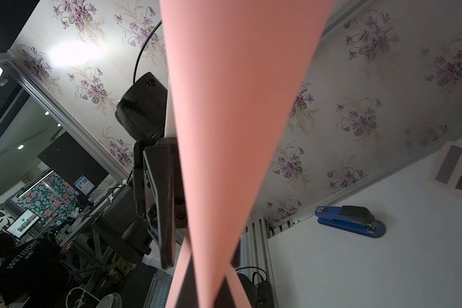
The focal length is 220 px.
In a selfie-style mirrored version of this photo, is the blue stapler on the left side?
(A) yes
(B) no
A

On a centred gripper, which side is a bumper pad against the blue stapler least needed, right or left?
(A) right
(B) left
B

